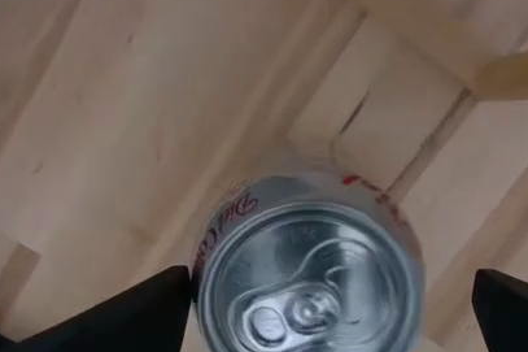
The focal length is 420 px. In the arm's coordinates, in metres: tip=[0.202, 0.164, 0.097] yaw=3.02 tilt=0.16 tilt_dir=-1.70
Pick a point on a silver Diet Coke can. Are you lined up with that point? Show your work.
Silver Diet Coke can: at (309, 289)
Going straight down, the gripper lands at: (344, 291)
Error right in the picture ~ -0.009 m
Error up in the picture ~ 0.007 m
Picture right, in the arm's axes = (cos(yaw), sin(yaw)) = (cos(3.02), sin(3.02)) = (-0.993, 0.121)
Picture up, in the arm's axes = (-sin(yaw), cos(yaw)) = (-0.121, -0.993)
Move = error right * picture right + error up * picture up = -0.009 * (-0.993, 0.121) + 0.007 * (-0.121, -0.993) = (0.008, -0.008) m
New position = tip + move = (0.202, 0.164) + (0.008, -0.008) = (0.210, 0.156) m
Length of the move = sqrt(0.008**2 + (-0.008)**2) = 0.011 m
Lined up (within 0.02 m)? 0.011 < 0.02, so yes
